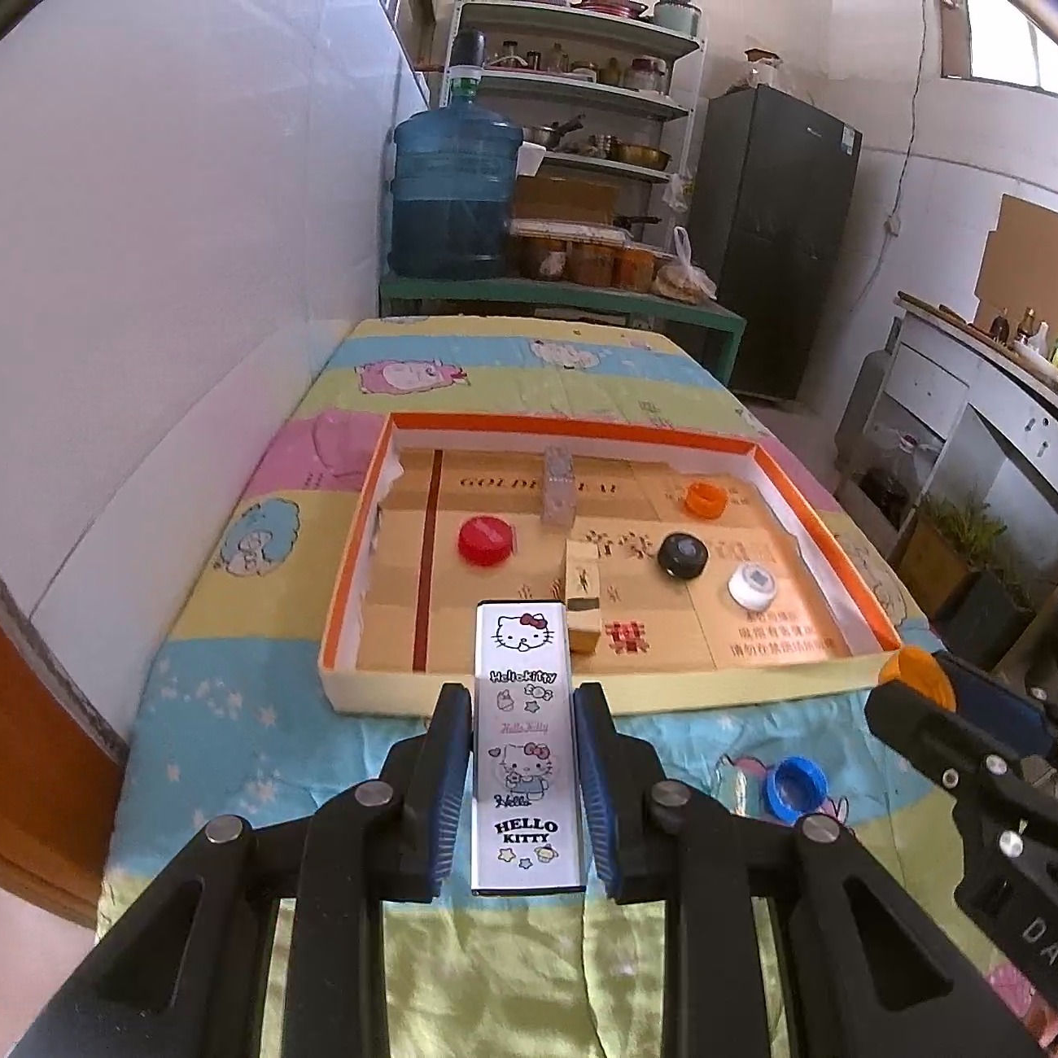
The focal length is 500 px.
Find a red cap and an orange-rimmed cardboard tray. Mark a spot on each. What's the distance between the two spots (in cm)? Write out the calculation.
Red cap: pixel (487, 538), depth ≈ 27.1 cm
Orange-rimmed cardboard tray: pixel (676, 644), depth ≈ 25.0 cm
Offset in the image plane ≈ 11.4 cm
Depth offset = 27.1 − 25.0 = 2.1 cm
Total distance = √(offset in the image plane² + depth offset²) = √(11.4² + 2.1²) = 11.6 cm
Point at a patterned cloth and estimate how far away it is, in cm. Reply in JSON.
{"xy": [238, 729], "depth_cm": 18.6}
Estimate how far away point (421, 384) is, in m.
0.475
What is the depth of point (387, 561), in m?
0.267
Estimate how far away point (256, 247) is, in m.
0.290
